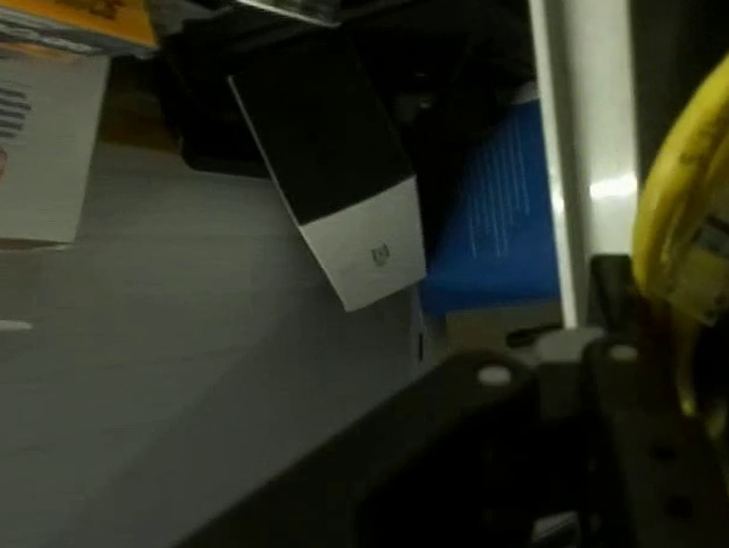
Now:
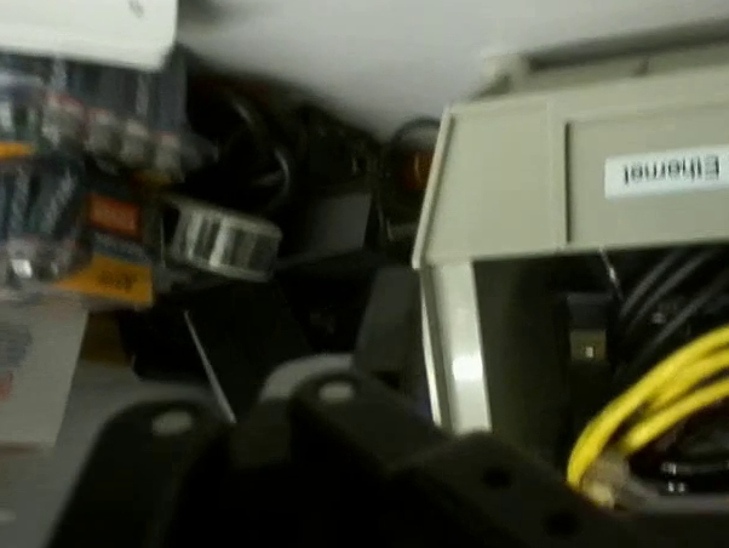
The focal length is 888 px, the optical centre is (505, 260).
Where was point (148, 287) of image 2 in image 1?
[144, 20]
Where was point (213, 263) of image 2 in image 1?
[249, 0]
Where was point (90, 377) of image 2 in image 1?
[119, 161]
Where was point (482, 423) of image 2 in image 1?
[630, 223]
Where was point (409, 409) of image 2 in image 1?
on the gripper
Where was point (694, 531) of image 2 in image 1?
on the gripper
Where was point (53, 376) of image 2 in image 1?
[63, 154]
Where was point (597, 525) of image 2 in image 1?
on the gripper
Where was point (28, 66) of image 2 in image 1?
out of view
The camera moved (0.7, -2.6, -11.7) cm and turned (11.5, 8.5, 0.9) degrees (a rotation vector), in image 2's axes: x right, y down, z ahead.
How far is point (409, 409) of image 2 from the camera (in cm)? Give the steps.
Match in image 1: it moves with the camera, so can't triangulate
Estimated depth ≈ 11.3 cm
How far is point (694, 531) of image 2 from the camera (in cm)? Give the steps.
Match in image 1: it moves with the camera, so can't triangulate
Estimated depth ≈ 9.2 cm
